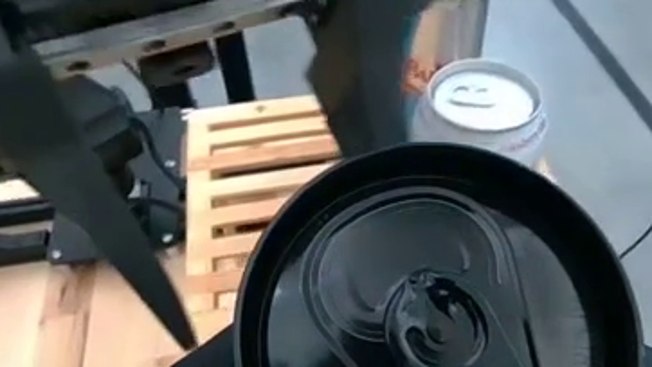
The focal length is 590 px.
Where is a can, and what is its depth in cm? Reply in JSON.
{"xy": [481, 110], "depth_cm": 27.2}
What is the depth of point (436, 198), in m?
0.088
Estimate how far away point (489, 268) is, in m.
0.084
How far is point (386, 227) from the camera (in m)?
0.086
